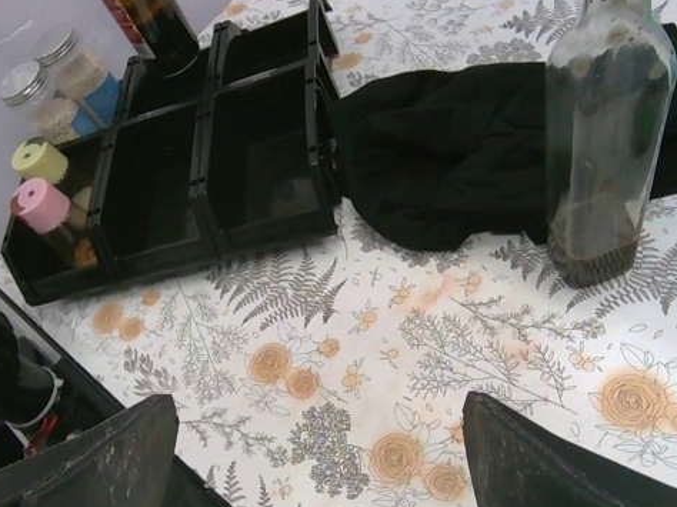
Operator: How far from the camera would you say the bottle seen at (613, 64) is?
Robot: 27.6 cm
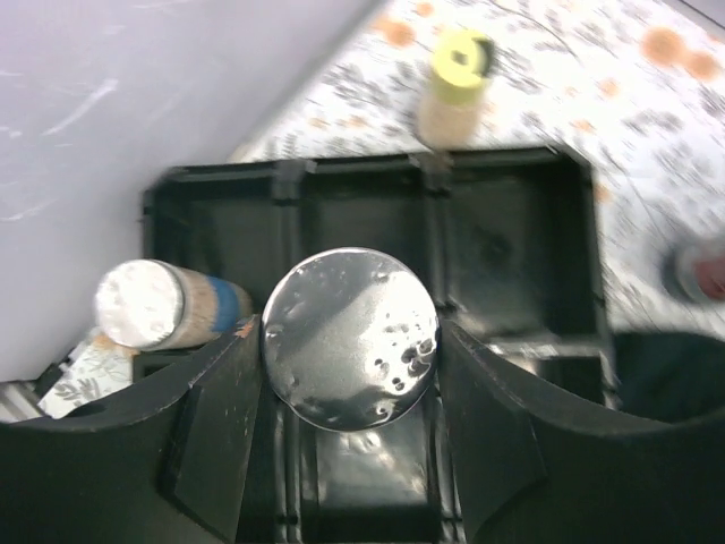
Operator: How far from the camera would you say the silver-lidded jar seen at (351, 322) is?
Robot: 14.0 cm
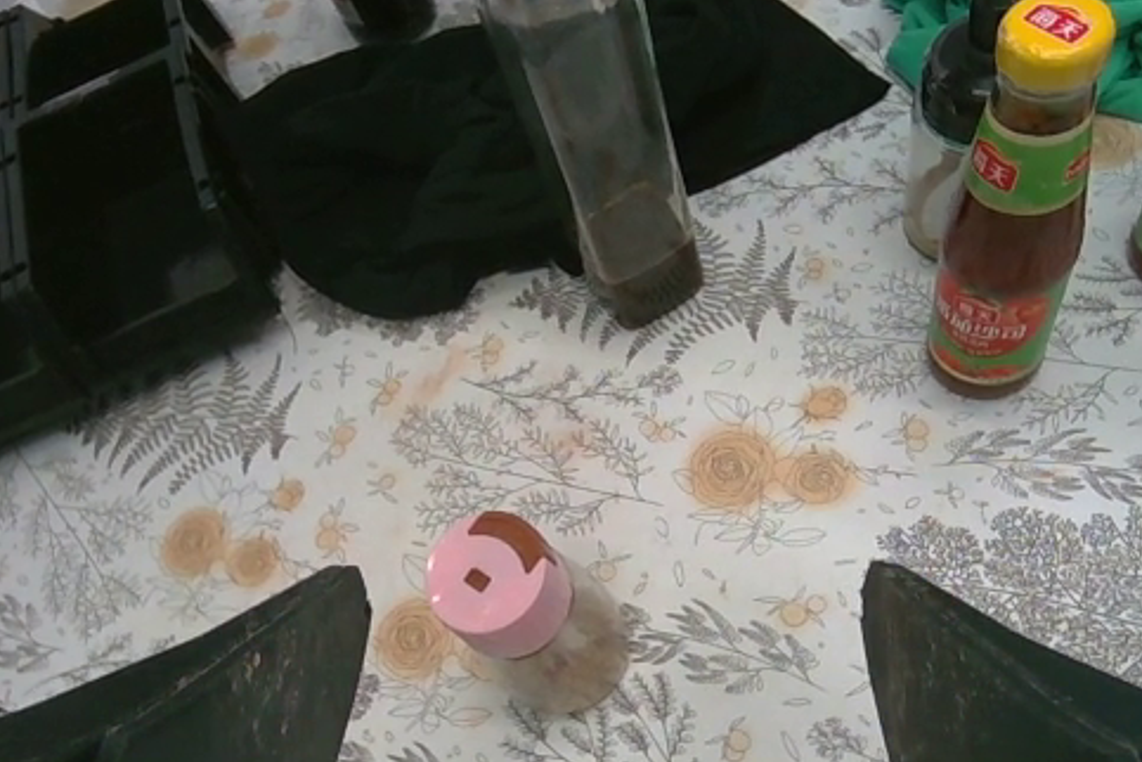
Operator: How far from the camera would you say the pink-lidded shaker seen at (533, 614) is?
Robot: 32.9 cm
